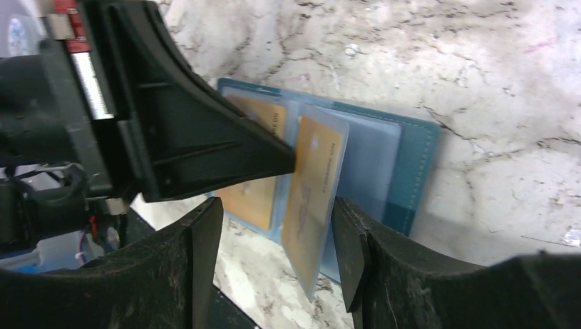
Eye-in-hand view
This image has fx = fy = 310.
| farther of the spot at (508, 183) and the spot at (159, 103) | spot at (159, 103) |
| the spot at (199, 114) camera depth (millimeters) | 163 |
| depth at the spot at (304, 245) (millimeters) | 175 |
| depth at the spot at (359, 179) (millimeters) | 163 |
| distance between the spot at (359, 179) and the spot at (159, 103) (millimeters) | 110 |
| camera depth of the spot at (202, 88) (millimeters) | 172 |
